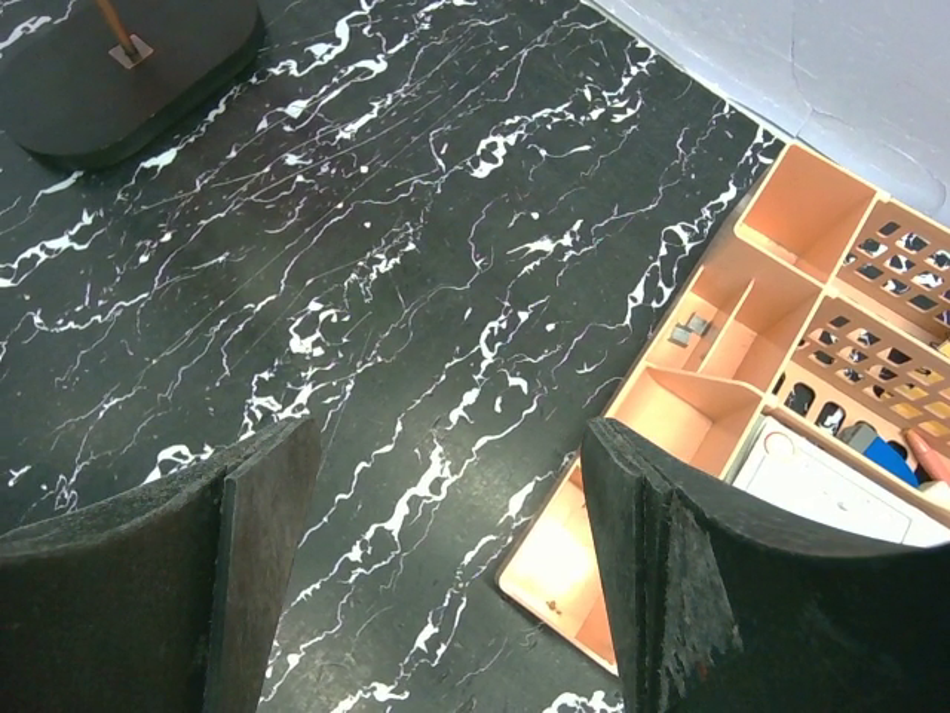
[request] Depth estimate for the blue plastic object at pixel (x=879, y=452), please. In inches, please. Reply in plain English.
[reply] Estimated at 14.5 inches.
